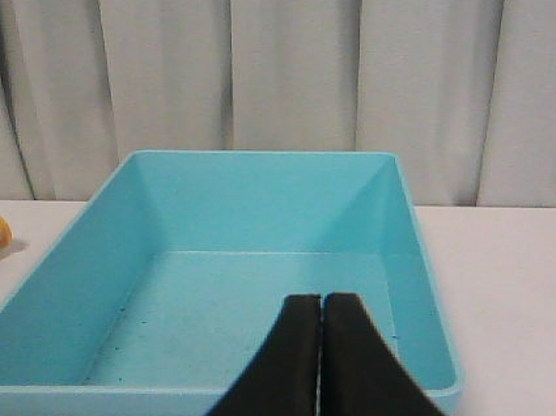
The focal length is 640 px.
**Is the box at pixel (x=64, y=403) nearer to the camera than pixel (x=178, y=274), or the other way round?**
box at pixel (x=64, y=403)

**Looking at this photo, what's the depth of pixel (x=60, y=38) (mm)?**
635

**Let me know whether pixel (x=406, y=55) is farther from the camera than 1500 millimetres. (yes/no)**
No

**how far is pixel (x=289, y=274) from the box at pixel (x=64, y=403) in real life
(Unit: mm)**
294

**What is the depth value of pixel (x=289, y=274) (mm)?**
569

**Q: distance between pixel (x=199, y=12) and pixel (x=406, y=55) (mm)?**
201

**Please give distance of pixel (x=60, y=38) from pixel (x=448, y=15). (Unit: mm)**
371

